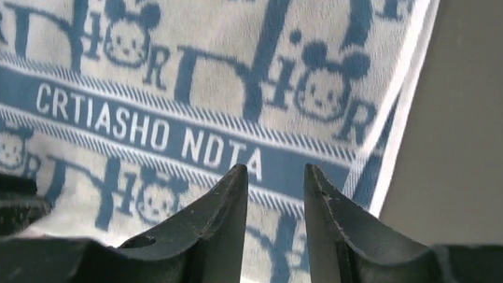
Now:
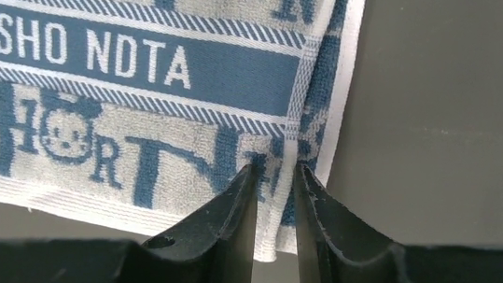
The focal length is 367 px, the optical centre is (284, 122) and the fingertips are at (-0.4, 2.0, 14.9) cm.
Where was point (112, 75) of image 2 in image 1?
[201, 162]
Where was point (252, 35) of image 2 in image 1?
[315, 148]
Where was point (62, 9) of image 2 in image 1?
[169, 112]
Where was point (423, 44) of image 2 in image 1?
[446, 167]
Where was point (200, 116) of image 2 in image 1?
[266, 201]
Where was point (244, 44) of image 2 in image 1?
[308, 153]
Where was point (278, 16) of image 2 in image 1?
[337, 137]
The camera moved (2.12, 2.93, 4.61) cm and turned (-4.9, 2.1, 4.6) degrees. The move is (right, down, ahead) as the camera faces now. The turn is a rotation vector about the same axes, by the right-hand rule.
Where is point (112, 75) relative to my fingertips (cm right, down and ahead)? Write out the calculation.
Match in image 1: (201, 162)
Lens distortion: small
Without the rotation = (201, 162) rotated by (4.9, -2.1, -4.6) degrees = (190, 138)
Shift in x = 190 − 112 = 78 px
Pixels from centre = 190 − 284 = -94 px
Depth = (focal length × move right − pixels from centre × move ahead) / shift = (367 × 2.12 − (-94) × 4.61) / 78 = (778.04 − (-433.34)) / 78 = 1211.38 / 78 = 15.5 cm
Right of the camera = (x − centre x) × depth / focal length = (112 − 284) × 15.5 / 367 = -7.3 cm
Down from the camera = (y − centre y) × depth / focal length = (75 − 122) × 15.5 / 367 = -2.0 cm
Offset = (right, down, depth) − fingertips = (-7.3, -2.0, 15.5) − (-0.4, 2.0, 14.9) = (-6.9, -4.0, 0.6) cm
Between the fingers? no
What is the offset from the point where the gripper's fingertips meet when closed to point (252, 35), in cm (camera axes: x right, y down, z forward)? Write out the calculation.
Match in image 1: (315, 148)
Lens distortion: small
Without the rotation = (315, 148) rotated by (4.9, -2.1, -4.6) degrees = (302, 115)
Shift in y = 115 − 35 = 80 px
Pixels from centre = 115 − 122 = -7 px
Depth = (focal length × move down − pixels from centre × move ahead) / shift = (367 × 2.93 − (-7) × 4.61) / 80 = (1075.31 − (-32.27)) / 80 = 1107.58 / 80 = 13.8 cm
Right of the camera = (x − centre x) × depth / focal length = (252 − 284) × 13.8 / 367 = -1.2 cm
Down from the camera = (y − centre y) × depth / focal length = (35 − 122) × 13.8 / 367 = -3.3 cm
Offset = (right, down, depth) − fingertips = (-1.2, -3.3, 13.8) − (-0.4, 2.0, 14.9) = (-0.8, -5.3, -1.1) cm
Between the fingers? no
